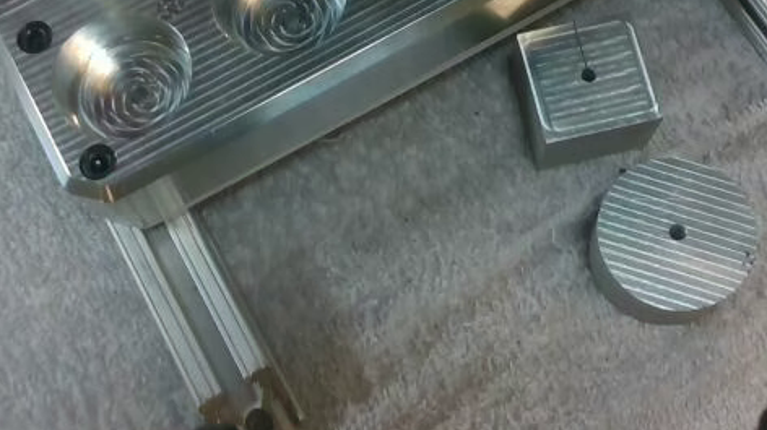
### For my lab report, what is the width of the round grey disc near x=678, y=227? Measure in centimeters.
Something like 5.0 cm.

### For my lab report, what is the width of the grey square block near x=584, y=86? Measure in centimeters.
Something like 4.1 cm.

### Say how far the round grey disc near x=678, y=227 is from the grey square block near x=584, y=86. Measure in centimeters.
Around 5.4 cm.

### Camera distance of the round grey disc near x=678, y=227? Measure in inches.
Its depth is about 12.0 in.

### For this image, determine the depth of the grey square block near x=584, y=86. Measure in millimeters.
The camera is 319 mm from the grey square block near x=584, y=86.

